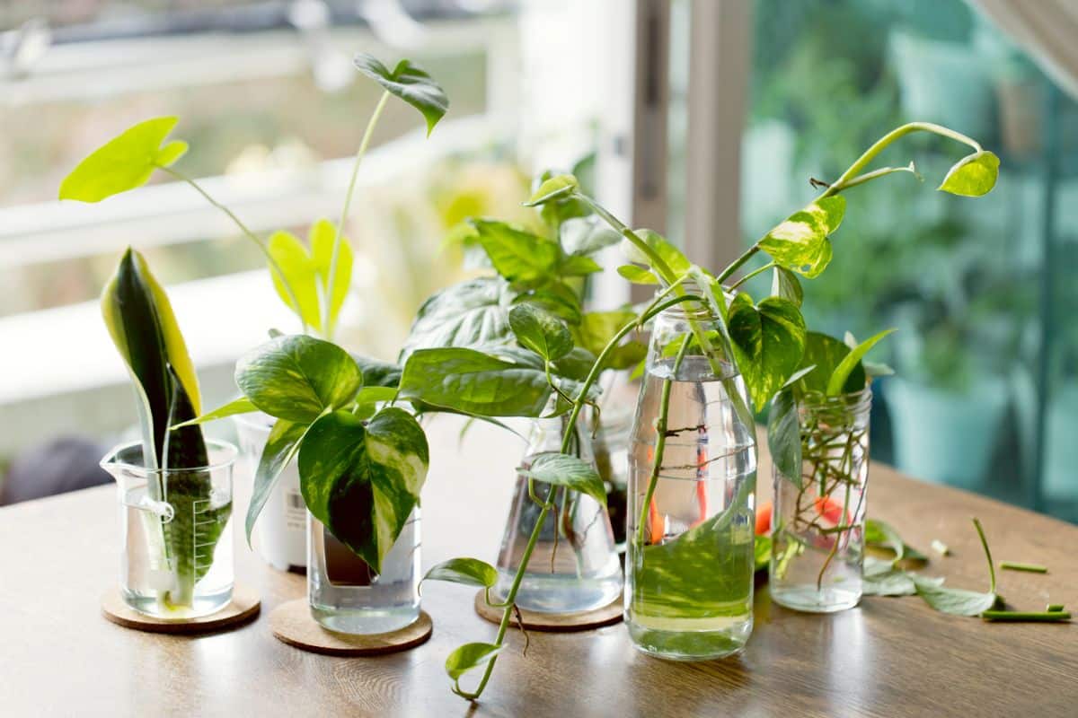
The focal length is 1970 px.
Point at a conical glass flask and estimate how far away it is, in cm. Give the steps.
Pixel: (561, 538)
Edge pixels: (549, 419), (566, 613)
Apparent size = sqrt((566 - 549)**2 + (613 - 419)**2) = 195 px
Physical size ~ 12.5 cm
Distance from the camera = focal length * physical size / apparent size = 1970 * 12.5 / 195 = 126.3 cm
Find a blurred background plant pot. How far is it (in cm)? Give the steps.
Pixel: (280, 503)
Edge pixels: (247, 415), (296, 571)
Apparent size = sqrt((296 - 247)**2 + (571 - 415)**2) = 164 px
Physical size ~ 11.1 cm
Distance from the camera = focal length * physical size / apparent size = 1970 * 11.1 / 164 = 133.3 cm
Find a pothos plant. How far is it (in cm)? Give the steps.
Pixel: (681, 282)
Edge pixels: (427, 575), (953, 131)
Apparent size = sqrt((953 - 427)**2 + (575 - 131)**2) = 688 px
Physical size ~ 40.7 cm
Distance from the camera = focal length * physical size / apparent size = 1970 * 40.7 / 688 = 116.5 cm
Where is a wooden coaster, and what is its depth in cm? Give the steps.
Pixel: (340, 643)
Edge pixels: (269, 626), (425, 642)
Apparent size = sqrt((425 - 269)**2 + (642 - 626)**2) = 157 px
Physical size ~ 9.7 cm
Distance from the camera = focal length * physical size / apparent size = 1970 * 9.7 / 157 = 121.7 cm
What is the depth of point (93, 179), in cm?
124.8
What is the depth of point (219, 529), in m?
1.244
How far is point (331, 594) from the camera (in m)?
1.227
